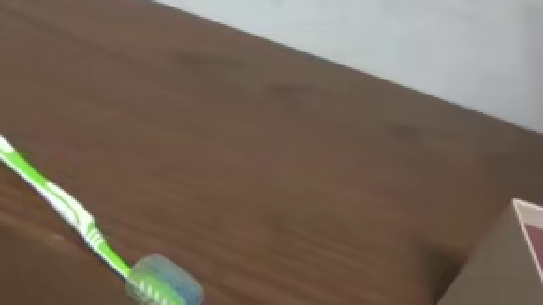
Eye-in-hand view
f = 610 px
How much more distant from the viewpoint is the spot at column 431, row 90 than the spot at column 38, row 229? 31.9 cm
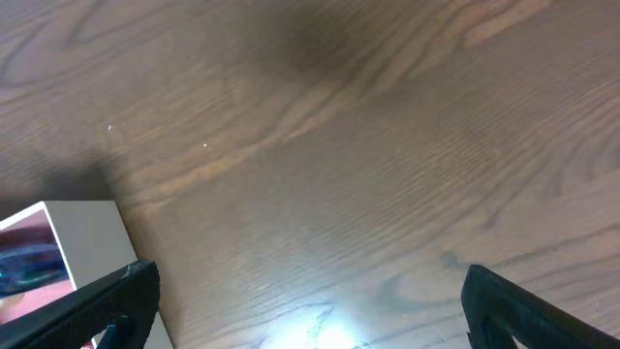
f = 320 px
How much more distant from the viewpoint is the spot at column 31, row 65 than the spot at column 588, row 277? 9.1 cm
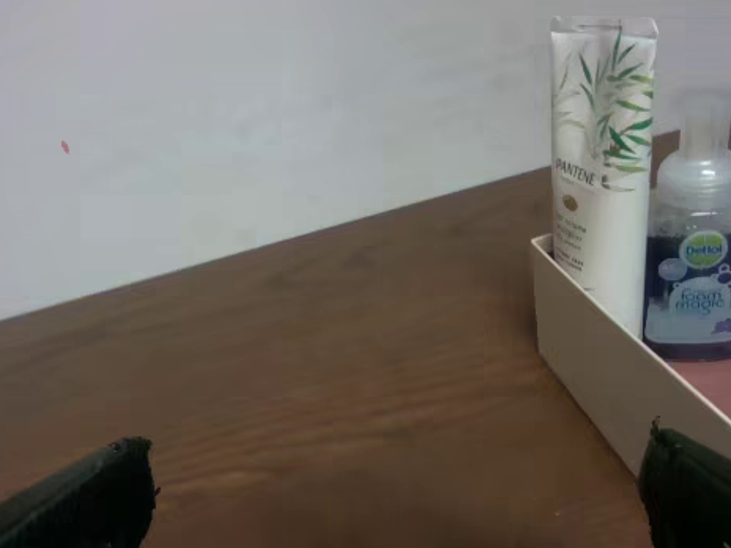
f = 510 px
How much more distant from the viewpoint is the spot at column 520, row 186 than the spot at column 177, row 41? 9.2 cm
